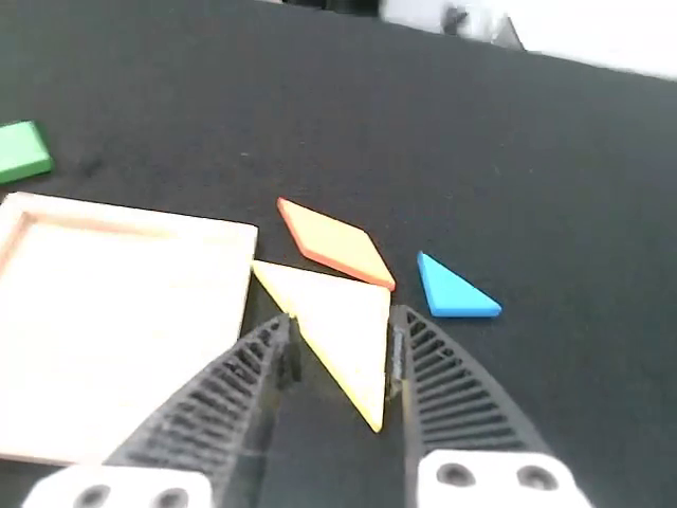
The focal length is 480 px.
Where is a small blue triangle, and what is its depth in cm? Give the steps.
Location: (455, 291)
Edge pixels: (436, 317), (462, 278)
Span in pixels = √((462 - 436)² + (317 - 278)²) = 47 px
Real span ≈ 2.4 cm
Distance from the camera = focal length · real span / span in pixels = 480 · 2.4 / 47 = 24.5 cm
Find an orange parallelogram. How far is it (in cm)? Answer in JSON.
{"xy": [333, 254], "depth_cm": 24.3}
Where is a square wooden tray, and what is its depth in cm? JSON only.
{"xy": [127, 231], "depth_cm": 23.6}
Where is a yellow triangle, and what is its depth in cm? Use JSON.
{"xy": [339, 323], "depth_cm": 22.3}
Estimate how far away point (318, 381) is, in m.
0.21
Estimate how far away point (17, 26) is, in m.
0.32
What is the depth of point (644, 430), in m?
0.22
